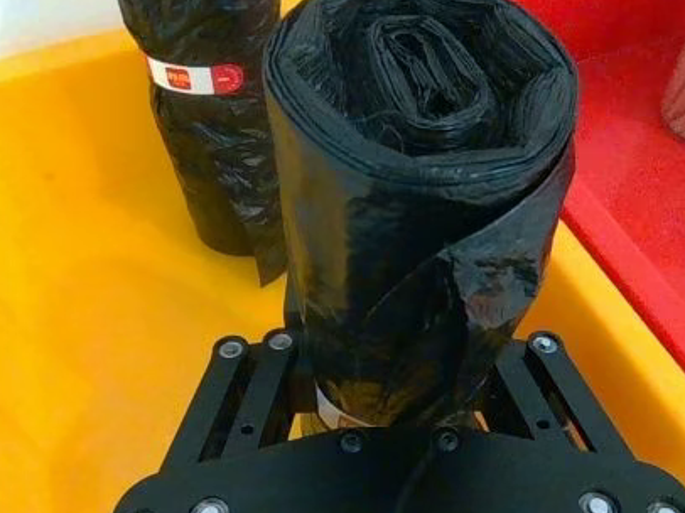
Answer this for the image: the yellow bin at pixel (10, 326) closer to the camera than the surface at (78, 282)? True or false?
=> true
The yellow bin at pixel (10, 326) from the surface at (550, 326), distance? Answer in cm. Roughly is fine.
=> Approximately 18 centimetres.
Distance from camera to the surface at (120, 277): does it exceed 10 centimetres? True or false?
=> true
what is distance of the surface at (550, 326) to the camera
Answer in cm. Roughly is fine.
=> It's about 18 centimetres away.
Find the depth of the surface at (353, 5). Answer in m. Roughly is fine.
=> About 0.11 metres from the camera.
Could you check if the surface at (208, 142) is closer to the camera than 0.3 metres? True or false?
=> true
